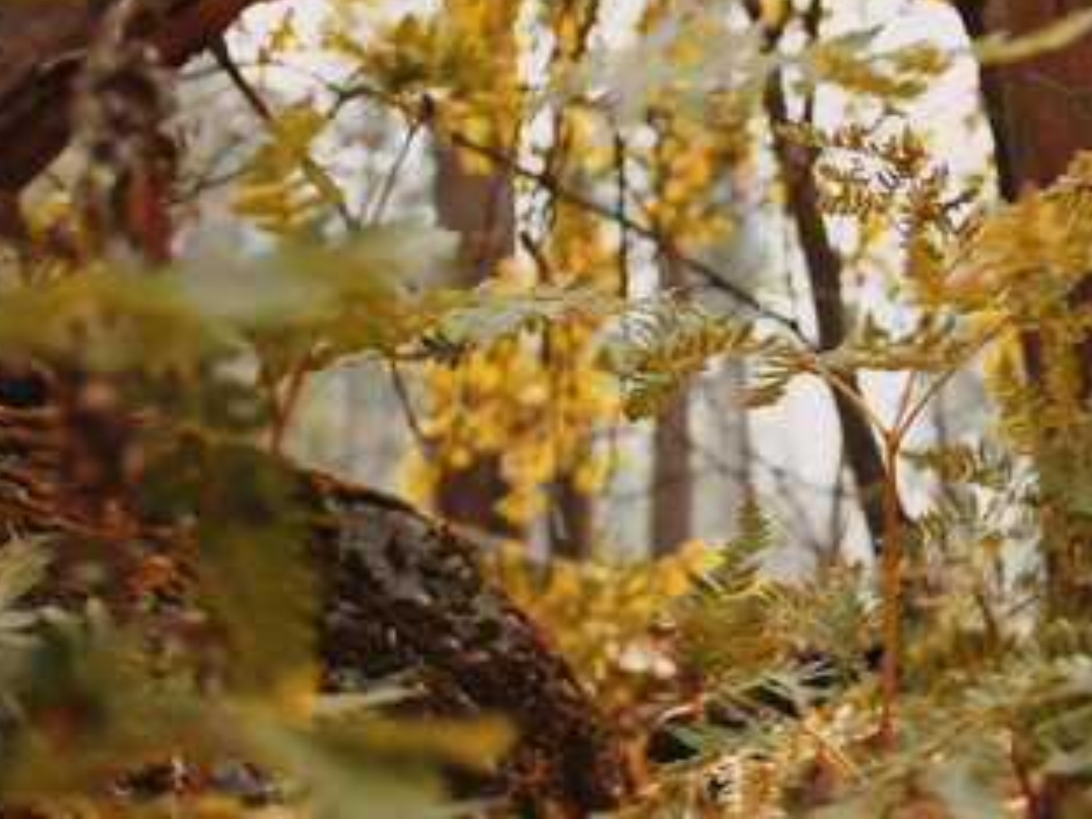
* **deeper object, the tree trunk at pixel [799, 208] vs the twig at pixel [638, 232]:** tree trunk
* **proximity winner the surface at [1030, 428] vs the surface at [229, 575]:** surface at [229, 575]
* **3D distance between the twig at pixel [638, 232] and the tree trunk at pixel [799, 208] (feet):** 3.2
